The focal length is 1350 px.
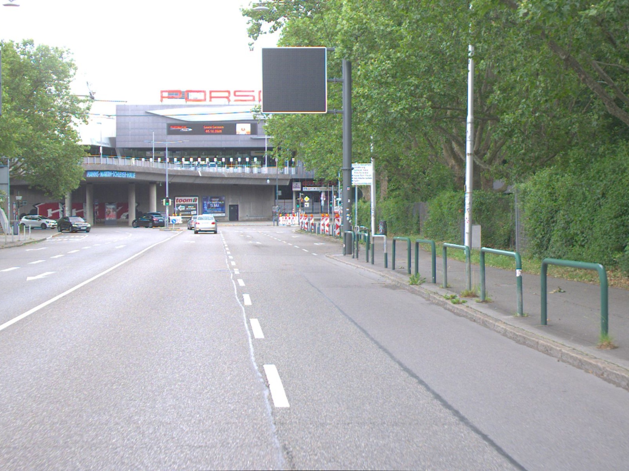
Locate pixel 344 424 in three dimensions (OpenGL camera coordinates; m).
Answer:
(0.22, -1.39, -9.93)

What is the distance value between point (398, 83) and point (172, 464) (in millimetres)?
38572

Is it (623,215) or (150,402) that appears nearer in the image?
(150,402)

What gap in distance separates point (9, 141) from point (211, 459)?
6347 cm

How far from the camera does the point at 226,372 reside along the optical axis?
13.2m

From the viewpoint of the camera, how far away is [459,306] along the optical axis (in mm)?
22776

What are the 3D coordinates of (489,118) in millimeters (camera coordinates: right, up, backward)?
(6354, 4233, -49075)

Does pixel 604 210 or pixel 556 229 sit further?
pixel 556 229

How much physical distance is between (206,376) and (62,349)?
2.96m

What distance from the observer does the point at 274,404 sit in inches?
430

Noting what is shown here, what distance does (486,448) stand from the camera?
898 centimetres

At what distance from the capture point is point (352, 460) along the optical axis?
27.8 feet

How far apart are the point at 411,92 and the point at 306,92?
5.29 m

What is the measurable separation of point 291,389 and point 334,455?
310cm

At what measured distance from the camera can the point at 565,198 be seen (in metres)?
34.6

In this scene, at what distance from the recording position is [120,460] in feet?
27.6

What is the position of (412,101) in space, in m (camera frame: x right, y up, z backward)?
(3.28, 4.48, -45.25)

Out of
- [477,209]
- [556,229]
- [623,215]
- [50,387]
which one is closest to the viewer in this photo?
[50,387]

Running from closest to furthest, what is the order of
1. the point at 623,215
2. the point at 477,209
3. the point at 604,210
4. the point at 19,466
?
the point at 19,466 < the point at 623,215 < the point at 604,210 < the point at 477,209

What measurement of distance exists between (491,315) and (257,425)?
10.4 m

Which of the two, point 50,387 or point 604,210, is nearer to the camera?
point 50,387

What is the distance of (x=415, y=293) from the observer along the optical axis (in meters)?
26.9

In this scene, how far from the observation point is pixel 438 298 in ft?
82.5
